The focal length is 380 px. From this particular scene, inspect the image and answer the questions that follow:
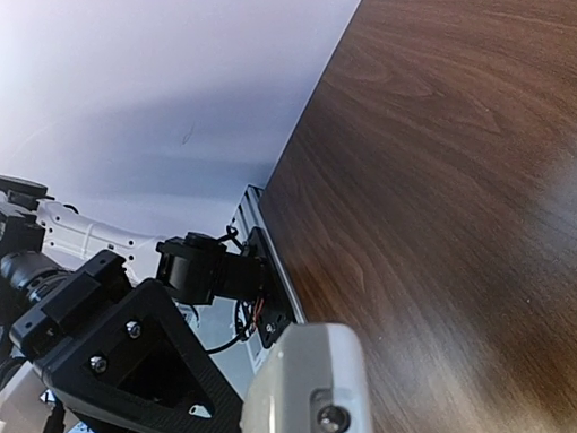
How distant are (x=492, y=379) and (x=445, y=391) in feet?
0.135

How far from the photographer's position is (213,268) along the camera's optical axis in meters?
0.471

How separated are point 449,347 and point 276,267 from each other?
0.981ft

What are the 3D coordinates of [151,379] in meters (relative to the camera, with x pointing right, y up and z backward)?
(-0.057, -0.067, -0.142)

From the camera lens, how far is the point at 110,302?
0.501 ft

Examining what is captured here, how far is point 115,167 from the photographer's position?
609 mm

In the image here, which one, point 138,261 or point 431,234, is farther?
point 138,261

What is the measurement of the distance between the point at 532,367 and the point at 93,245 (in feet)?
1.521

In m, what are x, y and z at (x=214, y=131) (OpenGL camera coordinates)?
(-0.122, 0.141, -0.620)

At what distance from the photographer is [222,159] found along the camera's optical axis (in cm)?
65.1

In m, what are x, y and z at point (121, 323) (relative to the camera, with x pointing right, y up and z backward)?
(-0.067, -0.042, -0.140)

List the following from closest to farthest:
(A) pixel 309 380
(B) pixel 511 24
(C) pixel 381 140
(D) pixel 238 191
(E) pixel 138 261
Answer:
(A) pixel 309 380
(B) pixel 511 24
(C) pixel 381 140
(E) pixel 138 261
(D) pixel 238 191

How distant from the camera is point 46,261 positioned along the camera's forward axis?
0.209 m

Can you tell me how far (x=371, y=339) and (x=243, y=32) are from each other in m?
0.469

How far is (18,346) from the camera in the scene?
12.1 centimetres

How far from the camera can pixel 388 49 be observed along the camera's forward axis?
0.417m

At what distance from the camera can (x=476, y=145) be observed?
27.4 cm

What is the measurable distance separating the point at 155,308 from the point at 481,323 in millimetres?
207

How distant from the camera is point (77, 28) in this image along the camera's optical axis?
1.535 ft

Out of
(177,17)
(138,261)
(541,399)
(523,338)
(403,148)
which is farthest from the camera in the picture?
(177,17)

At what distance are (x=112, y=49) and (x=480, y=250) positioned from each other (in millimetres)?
549

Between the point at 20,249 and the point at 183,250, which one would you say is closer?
the point at 20,249
